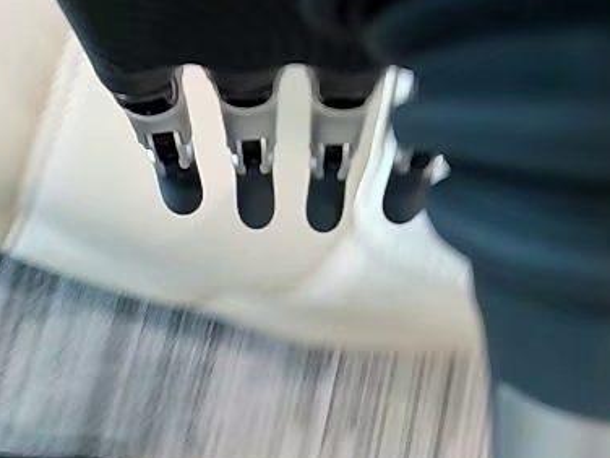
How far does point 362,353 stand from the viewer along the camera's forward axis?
77.6 cm

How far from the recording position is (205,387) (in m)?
0.66

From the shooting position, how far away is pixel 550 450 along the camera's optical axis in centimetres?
5.9

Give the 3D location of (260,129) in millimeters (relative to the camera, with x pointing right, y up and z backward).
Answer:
(-14, 30, -166)

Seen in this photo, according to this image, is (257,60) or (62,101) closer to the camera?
(257,60)

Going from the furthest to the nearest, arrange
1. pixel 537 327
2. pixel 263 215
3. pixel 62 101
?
pixel 62 101 > pixel 263 215 > pixel 537 327

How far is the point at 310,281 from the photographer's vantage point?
369 millimetres

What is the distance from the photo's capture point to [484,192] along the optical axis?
0.198 ft

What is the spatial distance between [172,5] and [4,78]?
212 millimetres

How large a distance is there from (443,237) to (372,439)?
30.45 inches

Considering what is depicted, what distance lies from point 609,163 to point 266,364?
27.07 inches

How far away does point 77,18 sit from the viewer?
3.32 inches

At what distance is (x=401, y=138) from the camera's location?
0.07 m

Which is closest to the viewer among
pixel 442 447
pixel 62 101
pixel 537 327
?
pixel 537 327

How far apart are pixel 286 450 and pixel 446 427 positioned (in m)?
0.31

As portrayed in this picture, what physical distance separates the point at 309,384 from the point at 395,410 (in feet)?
0.55

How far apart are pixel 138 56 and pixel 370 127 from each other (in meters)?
0.23

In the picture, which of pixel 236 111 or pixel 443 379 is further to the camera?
pixel 443 379

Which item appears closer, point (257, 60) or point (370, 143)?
point (257, 60)

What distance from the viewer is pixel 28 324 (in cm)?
58.3

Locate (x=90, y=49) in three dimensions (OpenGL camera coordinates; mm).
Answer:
(-36, 29, -94)

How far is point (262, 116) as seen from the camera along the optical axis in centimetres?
15.9

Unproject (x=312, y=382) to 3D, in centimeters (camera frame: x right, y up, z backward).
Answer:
(1.0, -22.7, -72.9)
